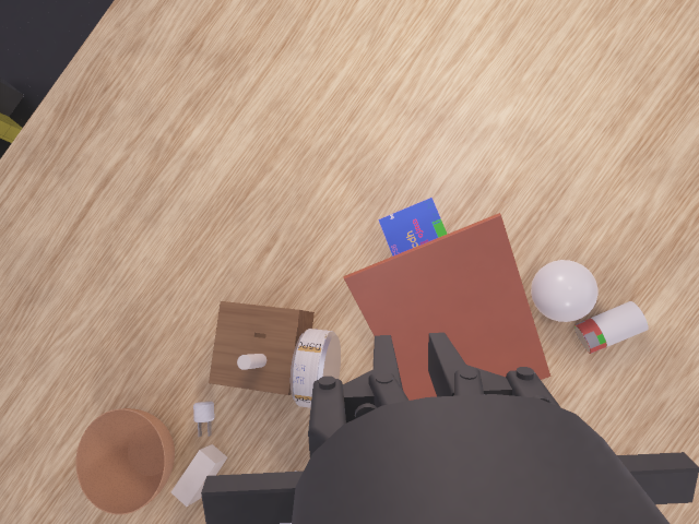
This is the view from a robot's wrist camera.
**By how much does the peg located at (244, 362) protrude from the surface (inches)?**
1.7 inches

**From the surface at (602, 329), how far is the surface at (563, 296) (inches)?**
2.4 inches

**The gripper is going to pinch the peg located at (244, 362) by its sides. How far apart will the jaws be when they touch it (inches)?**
0.6 inches

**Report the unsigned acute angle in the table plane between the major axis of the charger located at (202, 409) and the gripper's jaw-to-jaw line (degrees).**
88 degrees

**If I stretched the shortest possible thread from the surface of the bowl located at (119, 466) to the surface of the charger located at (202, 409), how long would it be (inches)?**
1.1 inches

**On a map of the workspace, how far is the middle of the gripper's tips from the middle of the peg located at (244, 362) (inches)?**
8.0 inches

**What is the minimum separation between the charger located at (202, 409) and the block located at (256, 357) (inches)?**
1.3 inches

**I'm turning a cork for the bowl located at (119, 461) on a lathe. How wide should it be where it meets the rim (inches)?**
4.4 inches

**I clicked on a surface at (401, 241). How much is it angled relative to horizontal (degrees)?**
0 degrees

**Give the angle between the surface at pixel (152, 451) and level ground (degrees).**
0 degrees

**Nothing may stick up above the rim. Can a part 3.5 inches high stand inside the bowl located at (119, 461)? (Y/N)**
N

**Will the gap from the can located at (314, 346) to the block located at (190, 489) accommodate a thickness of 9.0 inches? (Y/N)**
N

